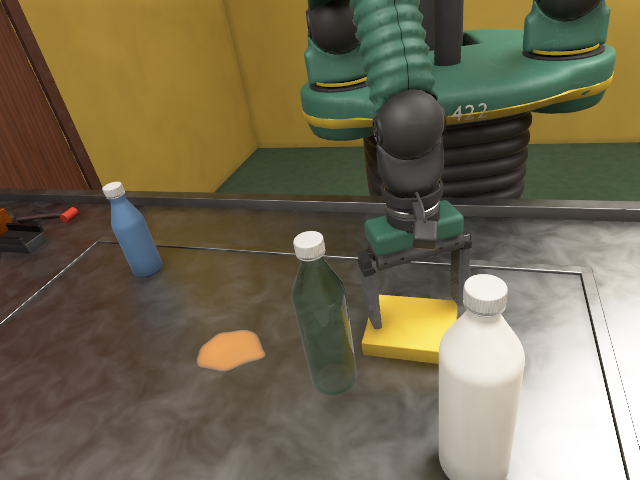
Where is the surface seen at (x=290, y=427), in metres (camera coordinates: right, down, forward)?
(-0.035, 0.225, 0.549)

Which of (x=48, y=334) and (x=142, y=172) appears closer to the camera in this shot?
(x=48, y=334)

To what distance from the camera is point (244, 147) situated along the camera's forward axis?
3459 mm

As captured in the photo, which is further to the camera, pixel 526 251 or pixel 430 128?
pixel 526 251

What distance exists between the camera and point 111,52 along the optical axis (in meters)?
2.187

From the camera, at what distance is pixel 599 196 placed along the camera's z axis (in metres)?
2.391

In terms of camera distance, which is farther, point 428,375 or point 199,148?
point 199,148

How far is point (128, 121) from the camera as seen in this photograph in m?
2.314

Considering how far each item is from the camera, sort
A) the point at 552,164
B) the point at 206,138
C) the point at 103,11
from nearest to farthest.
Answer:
1. the point at 103,11
2. the point at 552,164
3. the point at 206,138

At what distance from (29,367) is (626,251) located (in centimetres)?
94.5

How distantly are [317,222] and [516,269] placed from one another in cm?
38.7

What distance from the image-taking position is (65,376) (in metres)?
0.674

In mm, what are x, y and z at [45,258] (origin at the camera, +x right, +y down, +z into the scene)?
(-581, 39, 970)

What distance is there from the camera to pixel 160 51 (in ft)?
8.249

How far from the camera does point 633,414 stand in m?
0.502

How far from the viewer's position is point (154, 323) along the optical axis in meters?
0.744

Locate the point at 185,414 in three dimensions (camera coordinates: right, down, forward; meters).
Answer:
(-0.172, 0.223, 0.587)

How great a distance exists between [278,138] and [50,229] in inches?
102.61

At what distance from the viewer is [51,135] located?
1702 mm

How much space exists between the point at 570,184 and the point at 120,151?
7.835 feet

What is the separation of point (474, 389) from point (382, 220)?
240mm

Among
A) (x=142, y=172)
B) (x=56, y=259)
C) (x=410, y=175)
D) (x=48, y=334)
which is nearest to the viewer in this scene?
(x=410, y=175)

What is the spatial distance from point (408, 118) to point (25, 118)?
64.21 inches
